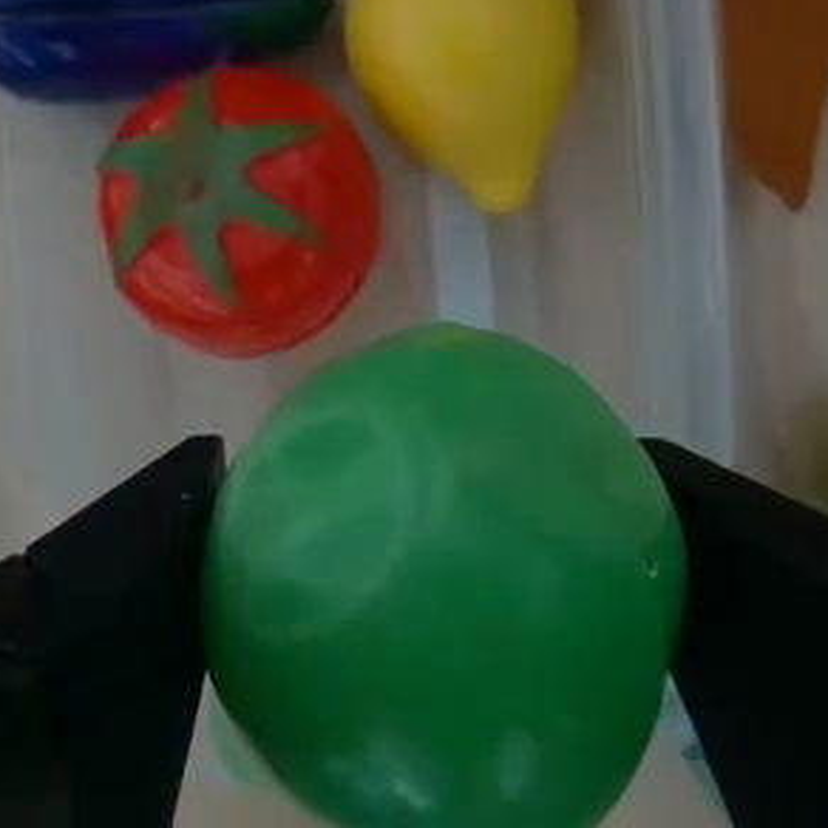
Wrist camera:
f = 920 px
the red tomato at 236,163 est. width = 50 mm.
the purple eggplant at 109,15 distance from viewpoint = 177 mm.
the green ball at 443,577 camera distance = 70 mm.
